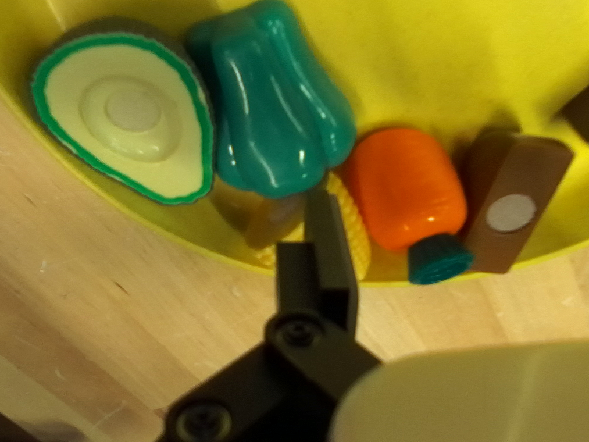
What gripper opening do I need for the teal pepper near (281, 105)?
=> approximately 0.038 m
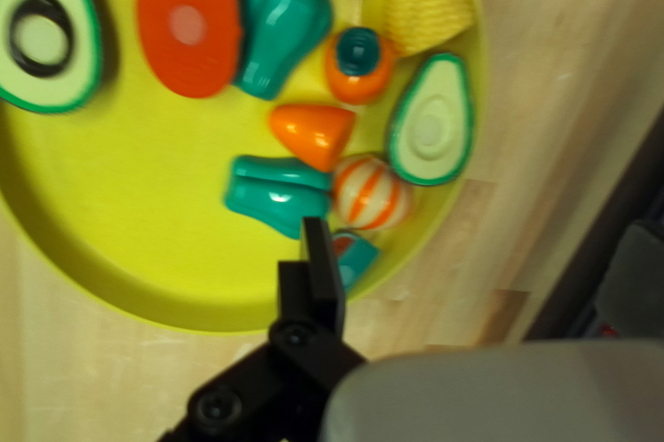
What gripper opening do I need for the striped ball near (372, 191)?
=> approximately 0.044 m
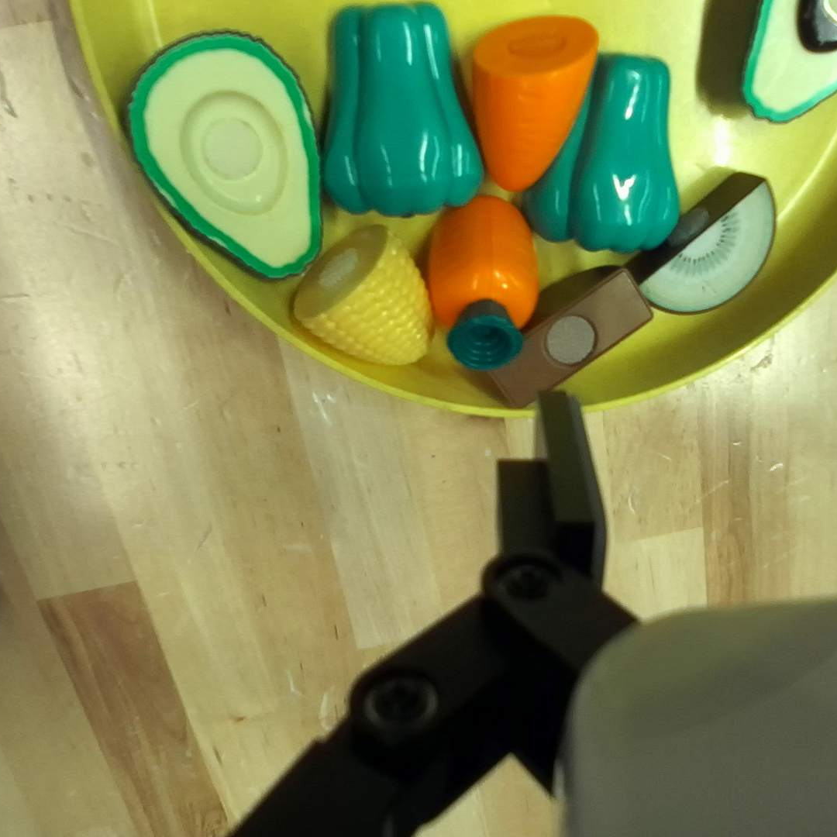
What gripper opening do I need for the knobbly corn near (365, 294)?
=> approximately 0.042 m
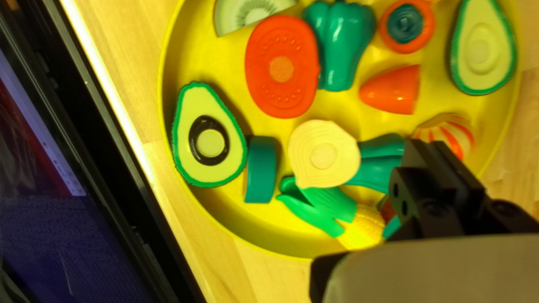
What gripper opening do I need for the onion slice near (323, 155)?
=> approximately 0.048 m
